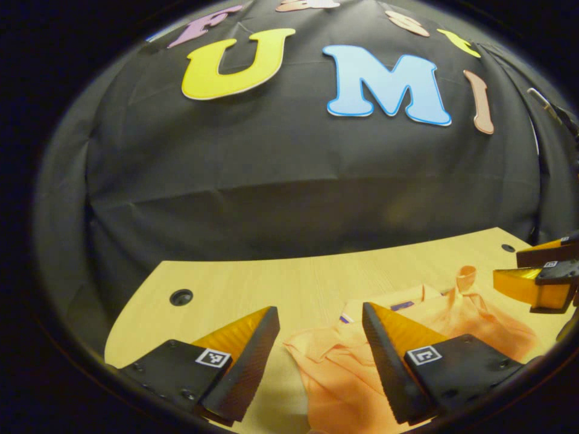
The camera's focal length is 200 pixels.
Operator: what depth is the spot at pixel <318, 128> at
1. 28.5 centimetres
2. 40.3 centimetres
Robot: 2
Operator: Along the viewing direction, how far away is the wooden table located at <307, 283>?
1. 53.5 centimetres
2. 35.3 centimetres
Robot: 2
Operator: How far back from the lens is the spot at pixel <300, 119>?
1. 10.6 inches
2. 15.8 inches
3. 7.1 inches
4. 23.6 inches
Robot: 2
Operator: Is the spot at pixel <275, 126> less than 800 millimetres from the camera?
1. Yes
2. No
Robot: 1
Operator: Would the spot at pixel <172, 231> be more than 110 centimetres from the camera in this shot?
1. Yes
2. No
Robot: 2
